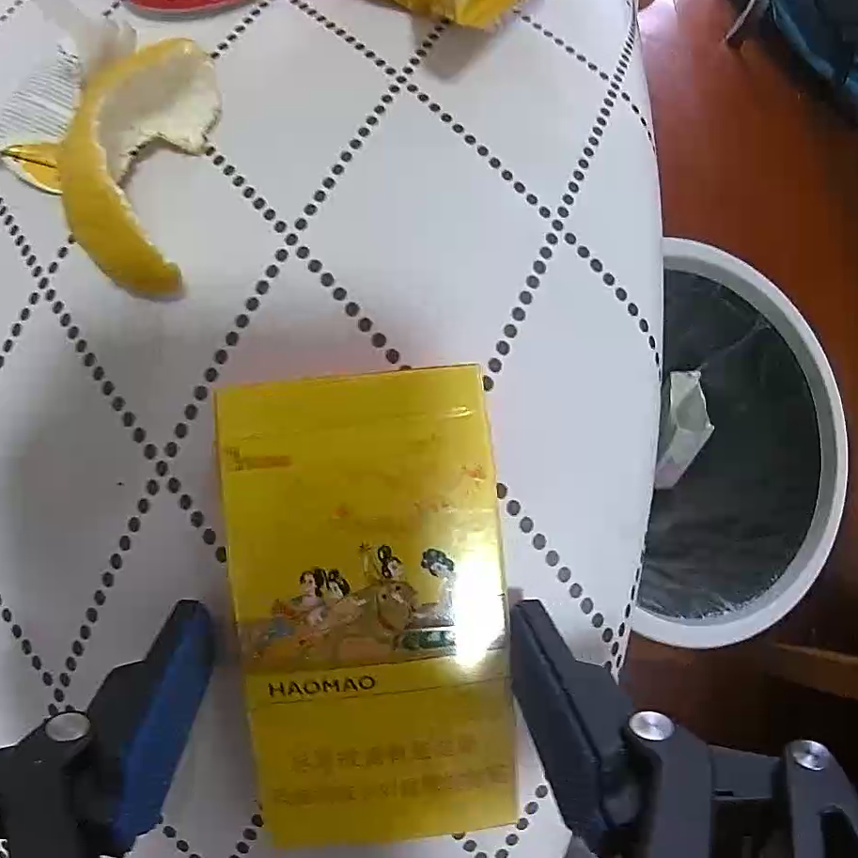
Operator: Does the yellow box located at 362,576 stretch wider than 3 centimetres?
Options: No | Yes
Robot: Yes
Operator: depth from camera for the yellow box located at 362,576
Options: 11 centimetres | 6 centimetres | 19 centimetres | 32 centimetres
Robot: 11 centimetres
